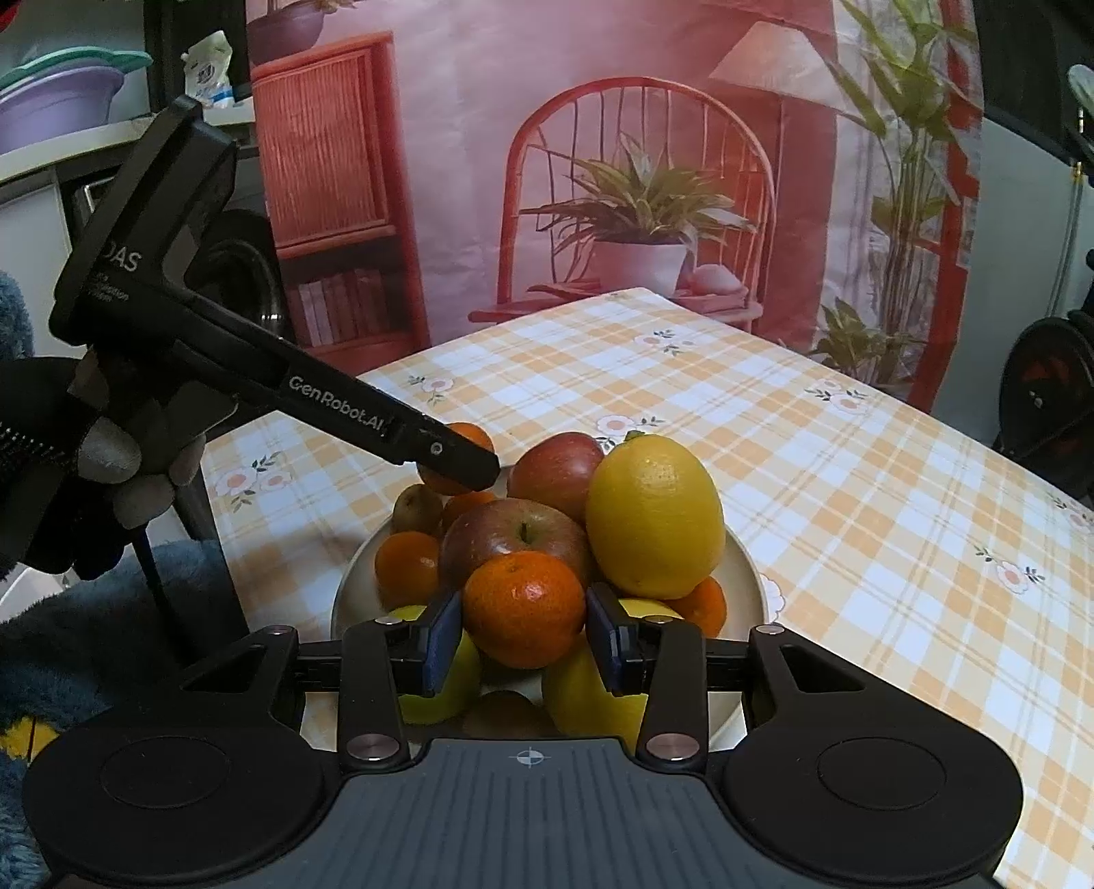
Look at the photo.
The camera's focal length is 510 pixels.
Question: Considering the location of the bowl at (359, 597), what displacement along the camera's left/right, up/down and forward/back would the dark red apple at (491, 529) need to reach it?
[a] left 2.6 inches, then up 1.4 inches, then forward 1.2 inches [b] right 2.6 inches, then up 1.4 inches, then forward 1.2 inches [c] right 2.6 inches, then down 1.4 inches, then forward 1.2 inches [d] left 2.6 inches, then down 1.4 inches, then forward 1.2 inches
Answer: [d] left 2.6 inches, then down 1.4 inches, then forward 1.2 inches

Question: Select right or left: where is the large yellow lemon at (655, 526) relative to the bowl at (359, 597) in the photo?
[a] right [b] left
Answer: [a] right

Question: Is the large yellow lemon narrow enough to fit in the gripper, which opens to 1 inch?
[a] Yes [b] No
Answer: [b] No

